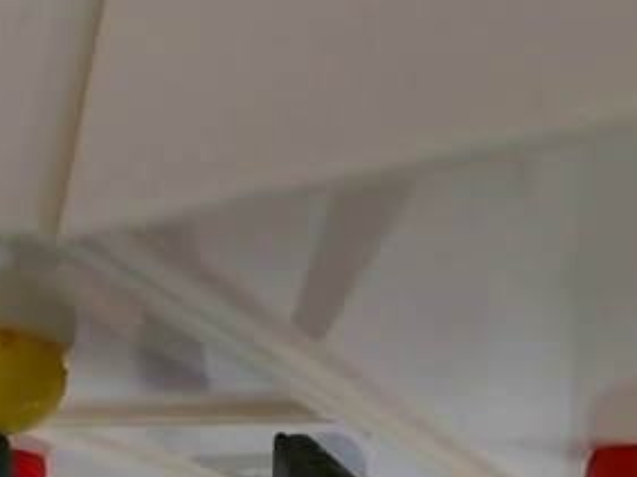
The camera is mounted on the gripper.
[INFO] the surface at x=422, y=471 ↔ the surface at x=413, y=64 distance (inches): 4.8
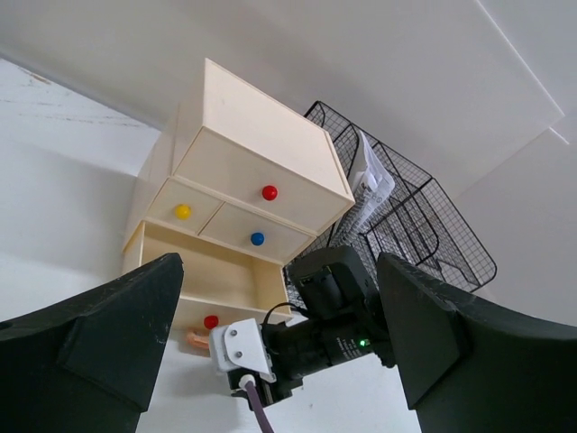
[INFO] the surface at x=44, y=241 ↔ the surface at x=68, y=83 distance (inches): 14.4
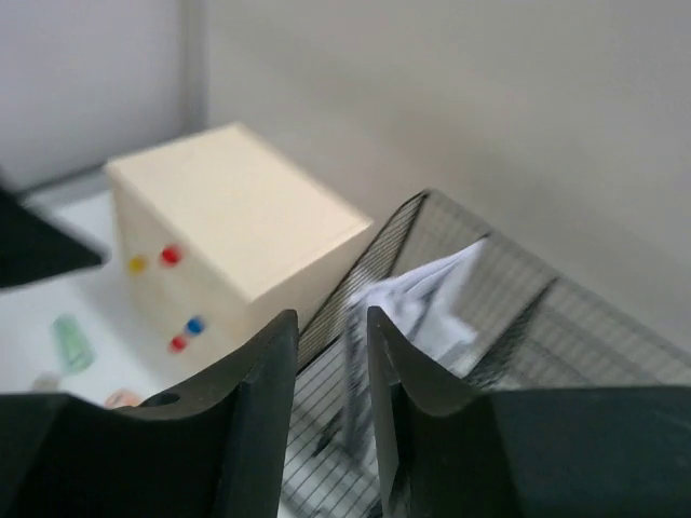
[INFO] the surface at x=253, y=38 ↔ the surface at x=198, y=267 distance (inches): 19.6
